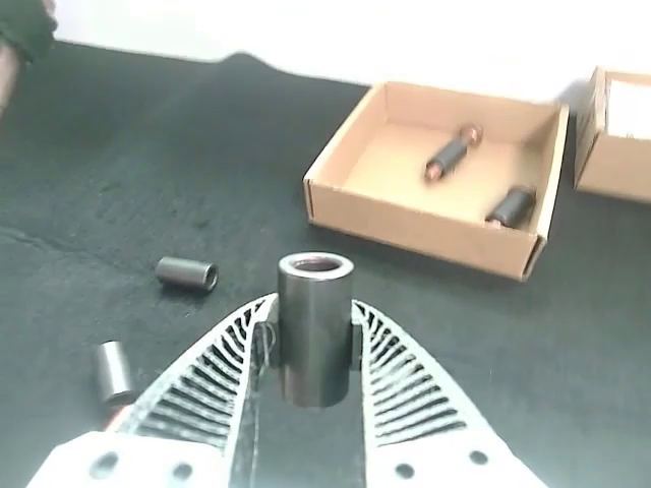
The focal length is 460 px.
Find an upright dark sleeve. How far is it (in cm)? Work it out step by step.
Location: (316, 325)
Edge pixels: (318, 407), (319, 252)
Size in pixels = sqrt((319 - 318)^2 + (407 - 252)^2) = 155 px
Actual size: about 4.2 cm
Depth = focal length * actual size / size in pixels = 460 * 4.2 / 155 = 12.5 cm
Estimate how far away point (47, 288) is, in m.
0.306
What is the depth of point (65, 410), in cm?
24.6
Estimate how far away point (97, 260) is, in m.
0.321
